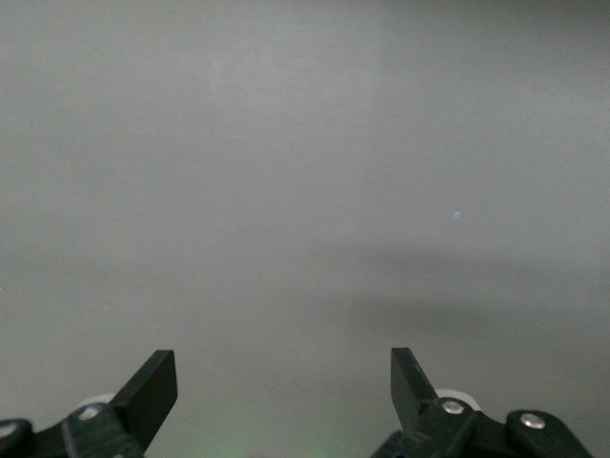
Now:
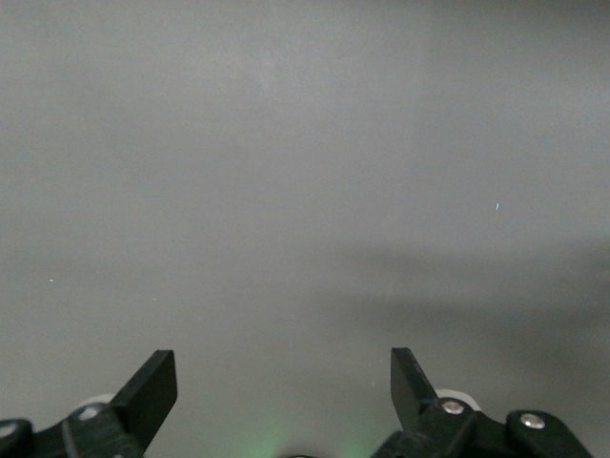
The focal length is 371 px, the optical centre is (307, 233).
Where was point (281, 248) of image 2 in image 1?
[234, 257]
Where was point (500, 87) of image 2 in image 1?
[458, 90]
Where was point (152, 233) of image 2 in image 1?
[102, 240]
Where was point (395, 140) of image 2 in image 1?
[349, 145]
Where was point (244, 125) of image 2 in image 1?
[193, 129]
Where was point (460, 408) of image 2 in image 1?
on the gripper
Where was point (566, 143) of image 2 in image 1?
[527, 149]
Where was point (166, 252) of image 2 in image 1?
[116, 260]
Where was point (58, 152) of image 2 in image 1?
[2, 155]
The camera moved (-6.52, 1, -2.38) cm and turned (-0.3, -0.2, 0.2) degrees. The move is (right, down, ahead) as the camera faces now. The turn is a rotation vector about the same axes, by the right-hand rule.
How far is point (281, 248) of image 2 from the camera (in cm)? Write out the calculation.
Match in image 1: (234, 257)
Lens distortion: small
Without the rotation = (234, 257) rotated by (0.3, 0.2, -0.2) degrees = (235, 255)
Parallax in x = 235 − 281 = -46 px
Pixels from centre = 235 − 307 = -72 px
Depth = (focal length × move right − pixels from centre × move ahead) / parallax = (371 × (-6.52) − (-72) × (-2.38)) / (-46) = (-2418.92 − 171.36) / (-46) = -2590.28 / (-46) = 56.3 cm
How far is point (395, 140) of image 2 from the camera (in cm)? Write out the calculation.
Match in image 1: (349, 145)
Lens distortion: small
Without the rotation = (349, 145) rotated by (0.3, 0.2, -0.2) degrees = (350, 143)
Parallax in x = 350 − 395 = -45 px
Pixels from centre = 350 − 307 = 43 px
Depth = (focal length × move right − pixels from centre × move ahead) / parallax = (371 × (-6.52) − 43 × (-2.38)) / (-45) = (-2418.92 − (-102.34)) / (-45) = -2316.58 / (-45) = 51.5 cm
